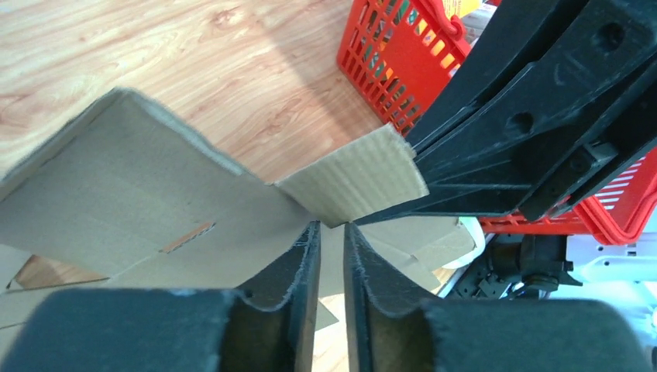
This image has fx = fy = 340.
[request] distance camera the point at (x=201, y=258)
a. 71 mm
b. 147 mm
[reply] b.
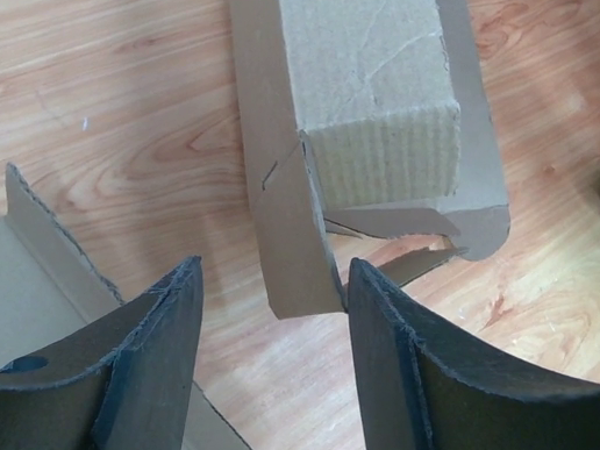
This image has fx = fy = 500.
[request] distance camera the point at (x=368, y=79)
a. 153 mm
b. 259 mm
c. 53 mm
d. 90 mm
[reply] a.
